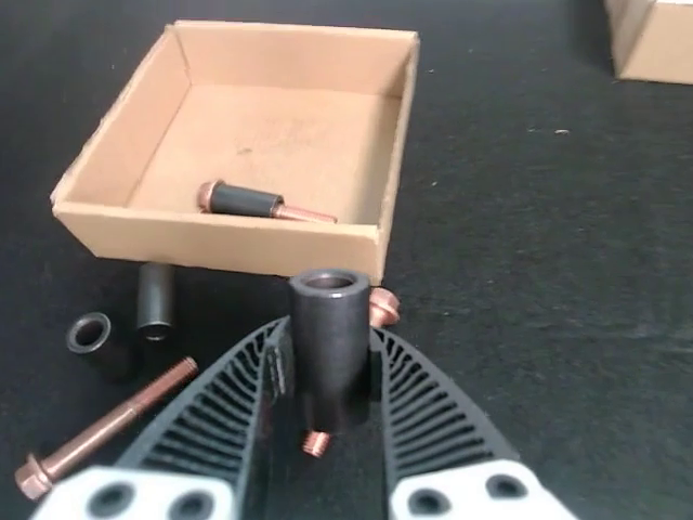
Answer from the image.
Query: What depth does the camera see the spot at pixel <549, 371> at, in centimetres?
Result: Looks like 21.0 centimetres.
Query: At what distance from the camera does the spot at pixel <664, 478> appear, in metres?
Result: About 0.183 metres from the camera.
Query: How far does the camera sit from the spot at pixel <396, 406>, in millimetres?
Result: 99 millimetres from the camera.
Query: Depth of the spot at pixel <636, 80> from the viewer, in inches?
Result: Looks like 12.0 inches.
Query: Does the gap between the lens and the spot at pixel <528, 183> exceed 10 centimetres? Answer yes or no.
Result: yes
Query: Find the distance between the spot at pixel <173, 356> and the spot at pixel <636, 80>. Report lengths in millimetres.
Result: That's roughly 314 millimetres.
